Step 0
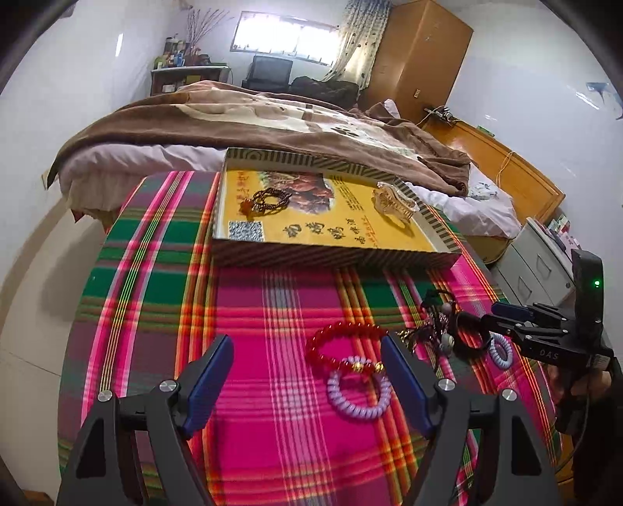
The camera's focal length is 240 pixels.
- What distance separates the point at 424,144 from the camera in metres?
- roughly 1.262 m
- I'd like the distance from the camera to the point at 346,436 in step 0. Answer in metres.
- roughly 0.140 m
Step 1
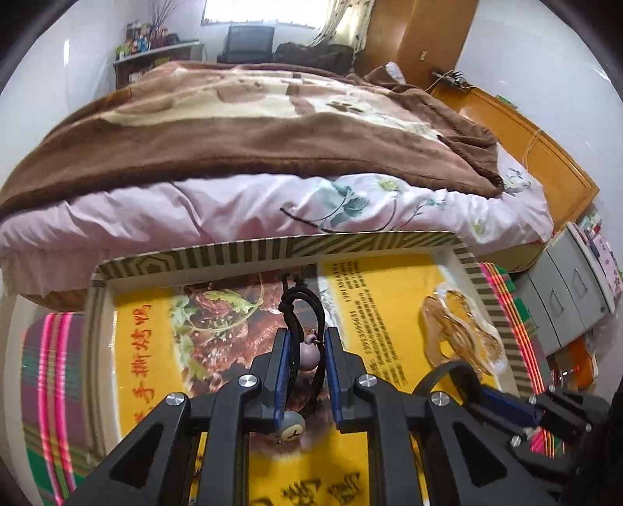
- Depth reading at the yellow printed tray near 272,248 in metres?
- roughly 0.169 m
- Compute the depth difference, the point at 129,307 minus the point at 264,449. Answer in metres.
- roughly 0.031 m
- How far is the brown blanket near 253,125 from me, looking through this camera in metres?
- roughly 0.443 m
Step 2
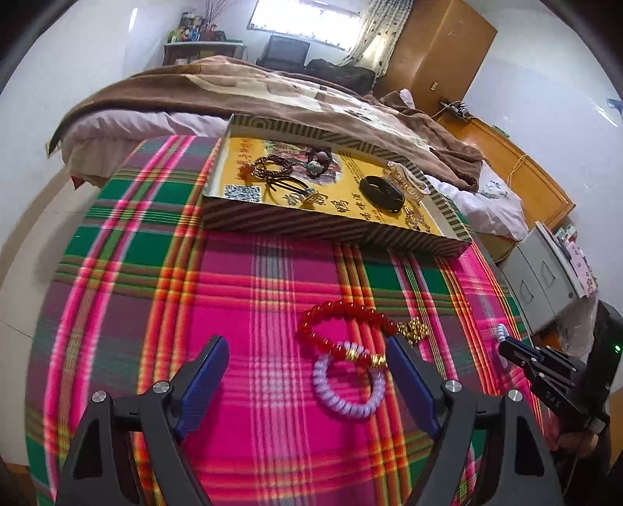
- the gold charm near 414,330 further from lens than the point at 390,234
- nope
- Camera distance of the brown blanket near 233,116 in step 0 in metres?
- roughly 0.689 m
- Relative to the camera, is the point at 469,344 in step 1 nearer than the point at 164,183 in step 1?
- yep
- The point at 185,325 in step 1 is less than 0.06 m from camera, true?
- nope
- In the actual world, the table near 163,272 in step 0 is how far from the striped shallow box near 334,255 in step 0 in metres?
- roughly 0.165 m
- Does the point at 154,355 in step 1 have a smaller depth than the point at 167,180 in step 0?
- yep
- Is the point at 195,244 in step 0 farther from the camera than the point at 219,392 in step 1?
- yep
